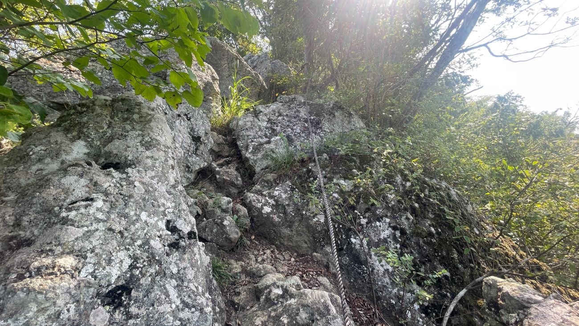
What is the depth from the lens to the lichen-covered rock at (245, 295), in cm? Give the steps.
Edges: (230, 299), (257, 299)
Real size across the line of sight ≈ 24.4 cm
Size in pixels = 257 - 230 = 27 px
Focal length ≈ 220 px
Depth = focal length × real size / size in pixels = 220 × 24.4 / 27 = 198.8 cm
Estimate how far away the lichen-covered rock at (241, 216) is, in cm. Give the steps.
Edges: (237, 203), (246, 229)
Real size across the line of sight ≈ 33.5 cm
Size in pixels = √((246 - 237)² + (229 - 203)²) = 28 px
Depth = focal length × real size / size in pixels = 220 × 33.5 / 28 = 263.2 cm
